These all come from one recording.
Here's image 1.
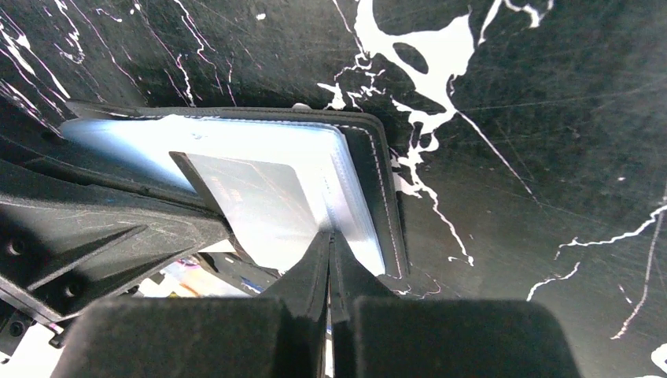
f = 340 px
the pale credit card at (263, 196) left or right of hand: Left.
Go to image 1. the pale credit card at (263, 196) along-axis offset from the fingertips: 0.7 centimetres.
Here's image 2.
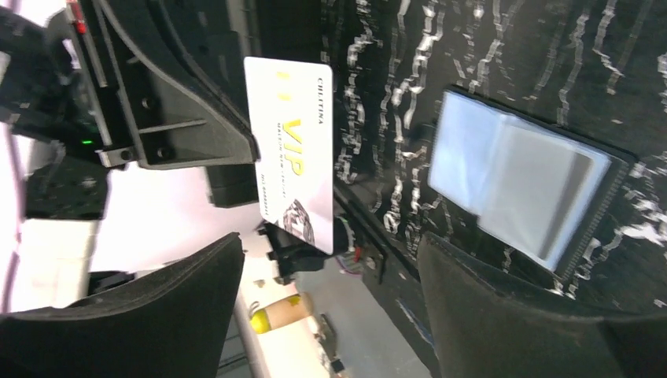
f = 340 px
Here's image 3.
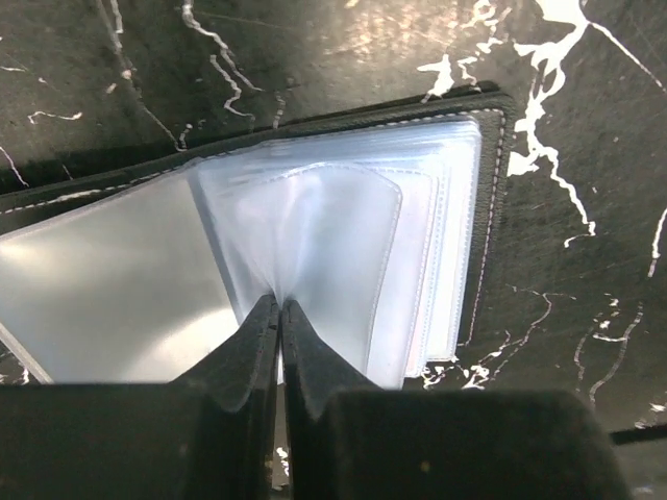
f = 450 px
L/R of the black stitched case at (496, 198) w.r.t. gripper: Right.
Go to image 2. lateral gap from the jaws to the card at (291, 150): 1.7 centimetres to the left.
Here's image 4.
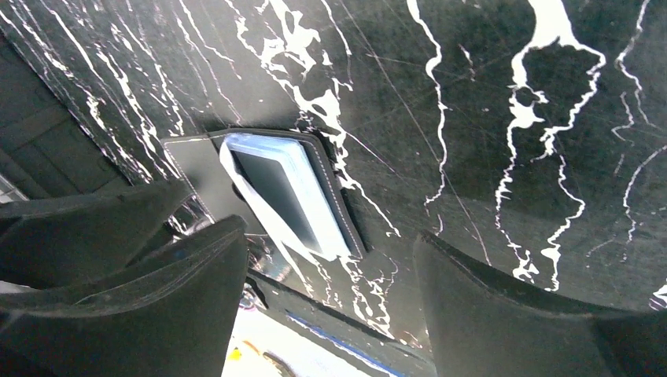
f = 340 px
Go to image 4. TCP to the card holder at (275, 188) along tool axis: 6.3 centimetres.
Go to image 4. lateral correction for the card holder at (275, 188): 3.5 centimetres to the left.
